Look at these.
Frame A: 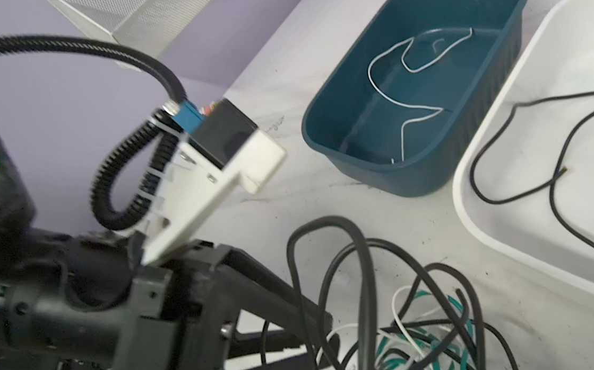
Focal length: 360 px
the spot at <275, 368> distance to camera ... 190 mm
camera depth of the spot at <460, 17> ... 393 mm
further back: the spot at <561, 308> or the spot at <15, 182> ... the spot at <561, 308>
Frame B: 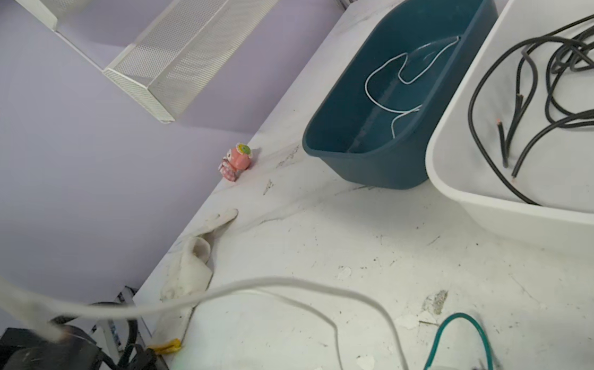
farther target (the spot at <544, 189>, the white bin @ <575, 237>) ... the spot at <544, 189>
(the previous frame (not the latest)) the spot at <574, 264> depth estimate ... 220 mm
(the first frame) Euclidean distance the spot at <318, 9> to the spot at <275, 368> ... 595 mm
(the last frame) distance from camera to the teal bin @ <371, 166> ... 314 mm
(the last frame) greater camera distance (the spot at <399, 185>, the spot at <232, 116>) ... the spot at <232, 116>
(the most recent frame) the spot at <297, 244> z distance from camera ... 410 mm
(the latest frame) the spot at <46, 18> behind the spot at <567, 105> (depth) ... 265 mm
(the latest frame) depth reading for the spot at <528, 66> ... 299 mm
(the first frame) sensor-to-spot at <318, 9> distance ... 642 mm
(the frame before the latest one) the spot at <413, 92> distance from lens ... 395 mm
